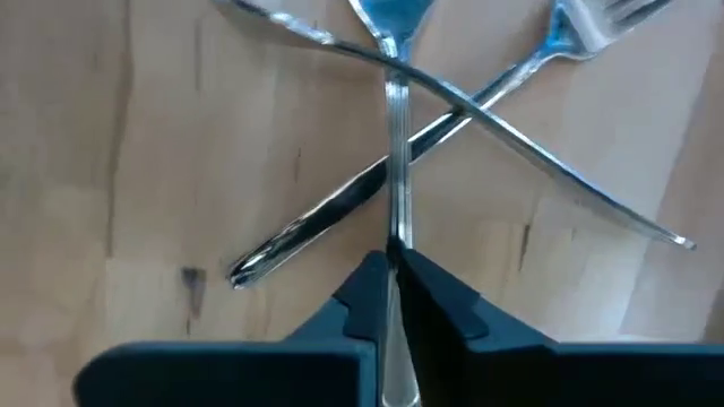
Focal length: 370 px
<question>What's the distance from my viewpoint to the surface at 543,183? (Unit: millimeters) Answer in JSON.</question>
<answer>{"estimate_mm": 124}</answer>
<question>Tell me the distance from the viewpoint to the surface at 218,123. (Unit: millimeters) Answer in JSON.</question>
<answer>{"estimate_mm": 110}</answer>
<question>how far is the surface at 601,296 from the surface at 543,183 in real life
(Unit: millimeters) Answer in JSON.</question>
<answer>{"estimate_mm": 51}</answer>
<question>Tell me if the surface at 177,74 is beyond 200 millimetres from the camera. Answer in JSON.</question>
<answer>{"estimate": false}</answer>
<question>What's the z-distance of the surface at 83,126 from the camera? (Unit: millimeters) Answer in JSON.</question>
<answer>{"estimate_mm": 106}</answer>
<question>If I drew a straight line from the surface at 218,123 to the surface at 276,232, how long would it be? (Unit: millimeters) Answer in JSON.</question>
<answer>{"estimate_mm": 38}</answer>
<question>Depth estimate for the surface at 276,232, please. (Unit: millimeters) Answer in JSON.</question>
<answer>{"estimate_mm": 118}</answer>
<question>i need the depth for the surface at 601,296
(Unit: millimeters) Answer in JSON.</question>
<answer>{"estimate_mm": 135}</answer>
